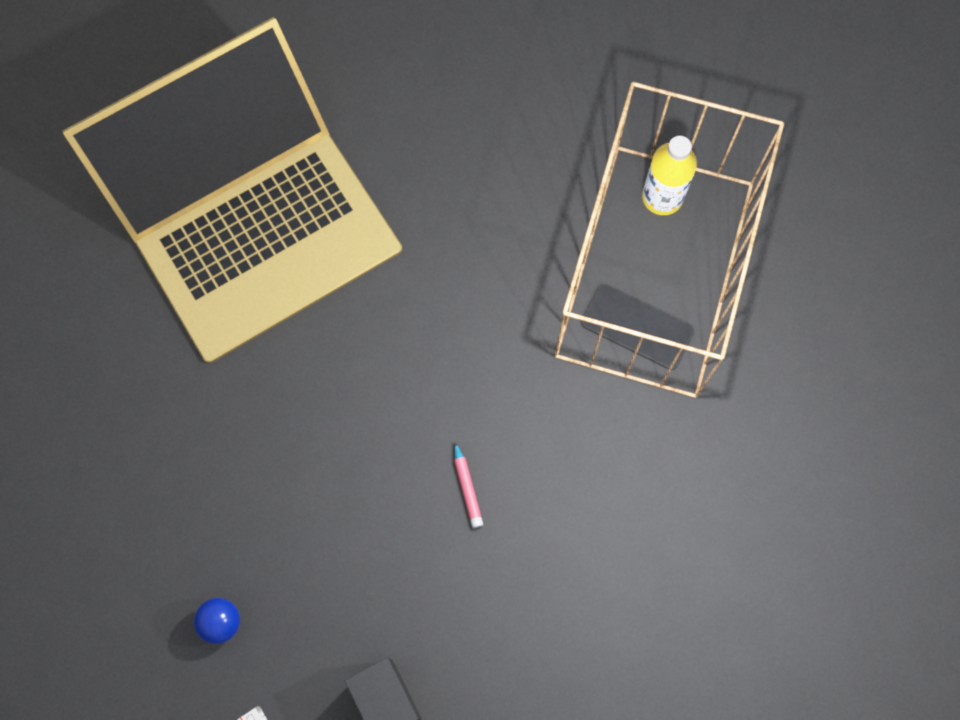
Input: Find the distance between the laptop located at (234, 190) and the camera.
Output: Close to 1.8 metres.
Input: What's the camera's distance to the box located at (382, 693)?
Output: Roughly 1.5 metres from the viewpoint.
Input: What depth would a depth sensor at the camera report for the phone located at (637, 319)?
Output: Somewhere near 1.7 metres.
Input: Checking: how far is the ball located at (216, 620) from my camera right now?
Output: 1.6 metres.
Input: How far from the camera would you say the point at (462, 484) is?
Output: 1.7 metres, roughly.
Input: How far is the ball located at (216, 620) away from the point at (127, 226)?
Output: roughly 0.6 metres
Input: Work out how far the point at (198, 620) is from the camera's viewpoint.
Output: The point at (198, 620) sits about 1.6 metres away.
